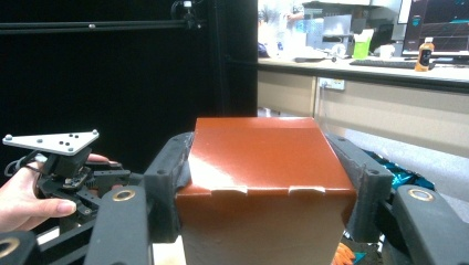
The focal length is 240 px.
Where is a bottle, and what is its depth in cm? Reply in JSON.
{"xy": [427, 46], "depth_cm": 118.4}
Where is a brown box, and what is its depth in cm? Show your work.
Pixel: (266, 201)
Endpoints: (179, 191), (354, 191)
Size in the image = 354 - 179 = 175 px
True size ≈ 5.2 cm
Depth = focal length * true size / size in the image = 240 * 5.2 / 175 = 7.1 cm
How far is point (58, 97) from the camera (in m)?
1.056
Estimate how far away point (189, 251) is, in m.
0.082
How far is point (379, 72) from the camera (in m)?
0.974
